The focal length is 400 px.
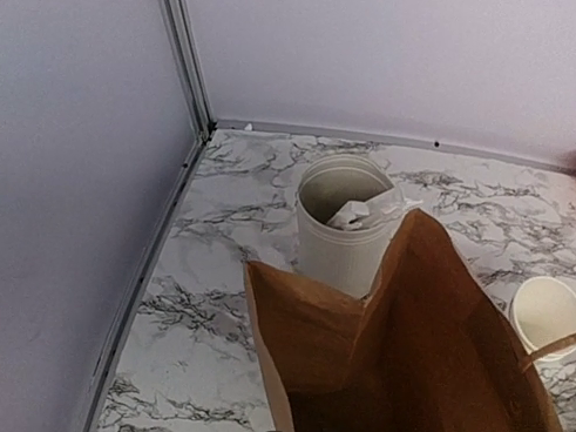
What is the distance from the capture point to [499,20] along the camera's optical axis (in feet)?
1.535

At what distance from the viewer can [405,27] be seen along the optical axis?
0.523 metres

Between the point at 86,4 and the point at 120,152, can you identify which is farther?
the point at 120,152

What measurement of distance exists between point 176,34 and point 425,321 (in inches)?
22.85

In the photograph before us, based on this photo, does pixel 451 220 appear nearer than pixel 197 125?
Yes

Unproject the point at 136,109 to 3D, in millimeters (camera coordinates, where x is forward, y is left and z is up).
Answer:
(540, 221, 157)

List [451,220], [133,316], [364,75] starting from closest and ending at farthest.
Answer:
[133,316]
[451,220]
[364,75]

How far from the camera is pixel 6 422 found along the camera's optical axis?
0.322m

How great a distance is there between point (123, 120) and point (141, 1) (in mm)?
177

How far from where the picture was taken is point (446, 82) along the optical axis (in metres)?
0.578

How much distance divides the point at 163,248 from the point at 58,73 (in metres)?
0.291

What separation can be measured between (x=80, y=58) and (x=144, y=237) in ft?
0.973

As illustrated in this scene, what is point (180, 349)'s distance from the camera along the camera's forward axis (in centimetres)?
46.6

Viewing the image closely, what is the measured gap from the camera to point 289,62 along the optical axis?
2.037 feet

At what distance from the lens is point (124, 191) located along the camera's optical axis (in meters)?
0.541

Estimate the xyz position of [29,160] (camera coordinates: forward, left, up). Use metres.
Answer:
(0.356, 0.271, 0.062)

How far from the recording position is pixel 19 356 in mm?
352

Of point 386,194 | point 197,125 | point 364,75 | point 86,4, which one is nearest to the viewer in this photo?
point 386,194

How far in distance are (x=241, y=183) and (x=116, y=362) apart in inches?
12.88

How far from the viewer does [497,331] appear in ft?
0.534

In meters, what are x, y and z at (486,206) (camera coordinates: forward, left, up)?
(0.566, -0.308, 0.019)

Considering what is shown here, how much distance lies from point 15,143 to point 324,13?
1.465 ft

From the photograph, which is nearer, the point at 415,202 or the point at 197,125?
the point at 415,202
